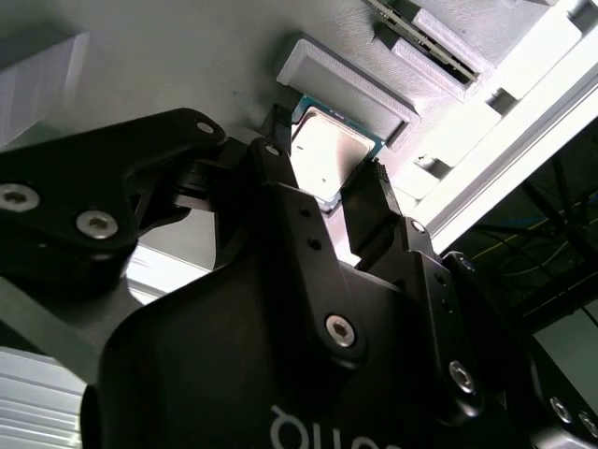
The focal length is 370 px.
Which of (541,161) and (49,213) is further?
(541,161)

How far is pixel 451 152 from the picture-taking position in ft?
0.585

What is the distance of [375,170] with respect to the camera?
15.2cm

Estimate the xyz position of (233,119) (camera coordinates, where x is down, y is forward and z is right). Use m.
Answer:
(-0.044, 0.158, -0.027)

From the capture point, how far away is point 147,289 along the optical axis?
235 mm

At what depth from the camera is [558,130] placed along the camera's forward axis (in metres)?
0.170

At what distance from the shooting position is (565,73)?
155mm

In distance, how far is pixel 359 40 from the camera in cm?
13.9

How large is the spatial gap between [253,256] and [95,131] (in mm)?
47

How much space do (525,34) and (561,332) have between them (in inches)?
49.24

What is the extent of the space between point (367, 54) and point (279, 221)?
0.301 feet

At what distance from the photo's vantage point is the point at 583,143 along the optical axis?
1.079 m

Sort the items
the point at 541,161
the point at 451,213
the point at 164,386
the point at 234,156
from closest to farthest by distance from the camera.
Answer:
the point at 164,386, the point at 234,156, the point at 541,161, the point at 451,213

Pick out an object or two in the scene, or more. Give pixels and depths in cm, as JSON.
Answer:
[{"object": "pale grey fixture", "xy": [341, 85], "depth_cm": 14.1}, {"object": "cpu", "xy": [329, 151], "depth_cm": 15.0}]

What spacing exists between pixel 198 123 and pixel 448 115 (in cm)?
11.1

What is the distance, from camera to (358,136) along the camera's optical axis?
0.481 feet

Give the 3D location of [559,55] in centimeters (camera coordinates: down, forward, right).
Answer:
(-6.9, 15.1, 10.8)

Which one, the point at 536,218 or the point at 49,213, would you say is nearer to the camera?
the point at 49,213
